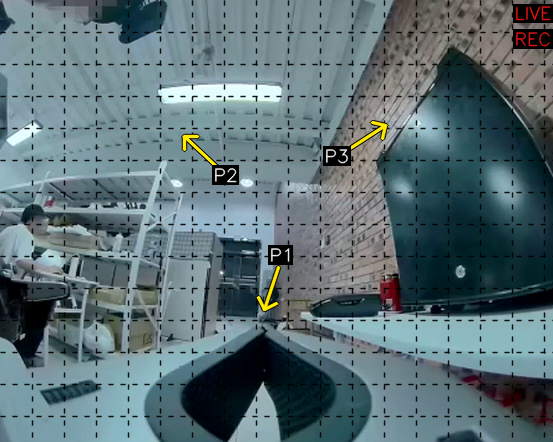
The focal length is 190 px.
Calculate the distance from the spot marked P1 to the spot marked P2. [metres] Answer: 5.06 m
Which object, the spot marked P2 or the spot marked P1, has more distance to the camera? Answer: The spot marked P1
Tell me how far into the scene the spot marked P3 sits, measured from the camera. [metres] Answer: 1.07 m
